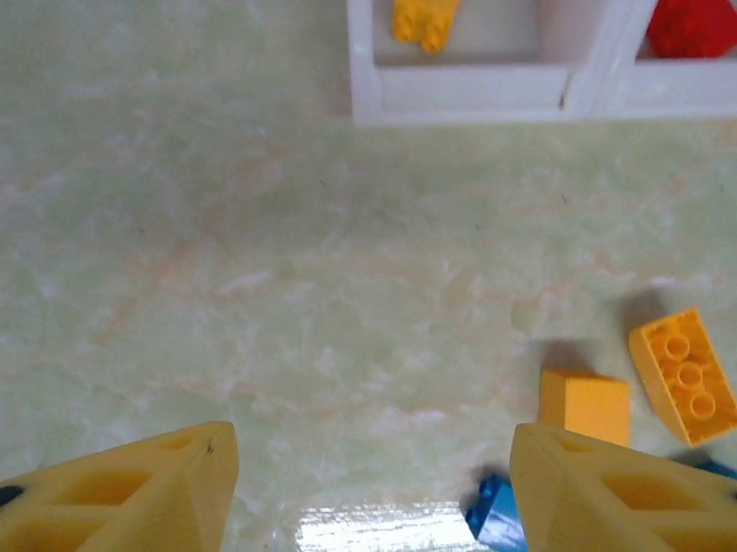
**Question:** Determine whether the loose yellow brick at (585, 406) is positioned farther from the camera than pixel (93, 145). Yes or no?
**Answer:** No.

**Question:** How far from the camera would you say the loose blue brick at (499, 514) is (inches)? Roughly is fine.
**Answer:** Around 9 inches.

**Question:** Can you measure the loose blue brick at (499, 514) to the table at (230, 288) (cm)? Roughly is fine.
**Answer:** 18 centimetres or so.

